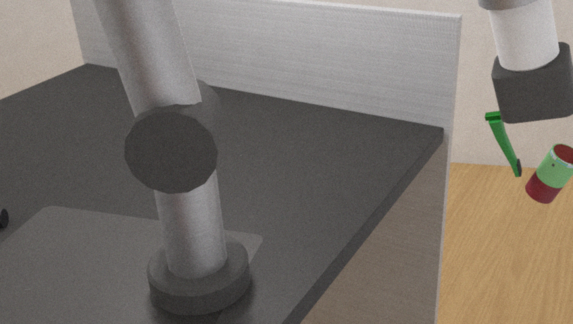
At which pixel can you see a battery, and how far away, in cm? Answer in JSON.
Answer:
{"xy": [551, 174], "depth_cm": 64.2}

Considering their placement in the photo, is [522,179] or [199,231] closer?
[199,231]

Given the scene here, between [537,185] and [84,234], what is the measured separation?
0.57 m

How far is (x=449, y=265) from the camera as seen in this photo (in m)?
2.18

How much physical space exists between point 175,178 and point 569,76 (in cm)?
38.2

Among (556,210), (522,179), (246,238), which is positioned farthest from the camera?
(522,179)

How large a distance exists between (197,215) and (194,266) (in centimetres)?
6.4

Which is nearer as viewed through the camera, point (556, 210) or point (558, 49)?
point (558, 49)

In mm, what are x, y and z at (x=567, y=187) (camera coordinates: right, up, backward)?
(1192, -110, -2587)

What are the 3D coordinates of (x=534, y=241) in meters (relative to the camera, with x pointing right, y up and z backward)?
(0.923, -0.296, -2.279)

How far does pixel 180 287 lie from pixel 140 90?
22.2cm

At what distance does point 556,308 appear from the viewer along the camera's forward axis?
196.3cm

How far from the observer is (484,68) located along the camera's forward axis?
2591 millimetres

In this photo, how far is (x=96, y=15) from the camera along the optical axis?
4.462ft

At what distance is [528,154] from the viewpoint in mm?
2727

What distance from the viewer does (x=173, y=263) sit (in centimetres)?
66.5

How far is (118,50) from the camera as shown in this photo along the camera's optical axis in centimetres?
55.0

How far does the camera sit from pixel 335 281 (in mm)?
1340
